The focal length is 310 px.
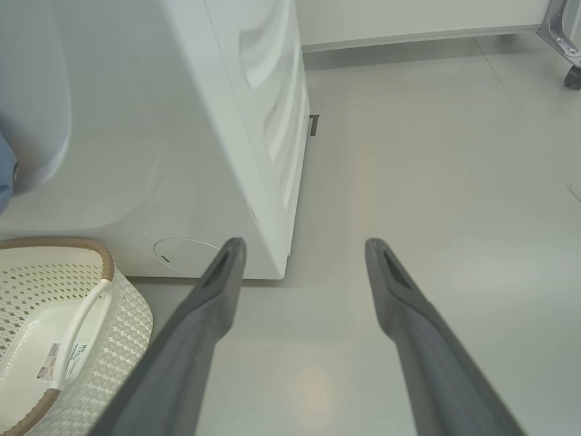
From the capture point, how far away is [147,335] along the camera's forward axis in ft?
1.368

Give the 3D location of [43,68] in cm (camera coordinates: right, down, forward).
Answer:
(-19.3, -11.7, 23.8)

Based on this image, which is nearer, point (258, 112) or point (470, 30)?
point (258, 112)

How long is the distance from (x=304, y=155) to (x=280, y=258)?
1.091 feet

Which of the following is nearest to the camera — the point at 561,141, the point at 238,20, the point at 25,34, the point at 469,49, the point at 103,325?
the point at 25,34

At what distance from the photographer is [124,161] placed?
279 millimetres

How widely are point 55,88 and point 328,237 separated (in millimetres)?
398

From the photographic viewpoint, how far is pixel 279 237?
429 mm

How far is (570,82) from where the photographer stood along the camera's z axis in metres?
0.681

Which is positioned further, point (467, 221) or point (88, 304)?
point (467, 221)

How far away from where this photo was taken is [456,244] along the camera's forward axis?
0.465 meters

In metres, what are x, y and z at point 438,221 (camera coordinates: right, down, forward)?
(0.241, 0.005, 0.501)

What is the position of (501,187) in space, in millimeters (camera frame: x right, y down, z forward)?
(363, -53, 526)

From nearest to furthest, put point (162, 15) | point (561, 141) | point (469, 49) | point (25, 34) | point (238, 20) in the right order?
point (162, 15), point (25, 34), point (238, 20), point (561, 141), point (469, 49)

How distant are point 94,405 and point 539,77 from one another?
3.499 ft

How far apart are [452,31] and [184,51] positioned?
838mm

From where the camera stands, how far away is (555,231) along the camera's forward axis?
1.474 feet

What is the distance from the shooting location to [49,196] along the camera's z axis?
1.079ft

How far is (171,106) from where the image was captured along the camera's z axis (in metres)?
0.234

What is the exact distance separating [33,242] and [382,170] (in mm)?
584

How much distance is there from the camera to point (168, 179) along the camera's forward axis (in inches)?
11.55

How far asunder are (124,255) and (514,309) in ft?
1.750

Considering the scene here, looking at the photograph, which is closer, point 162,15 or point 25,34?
point 162,15
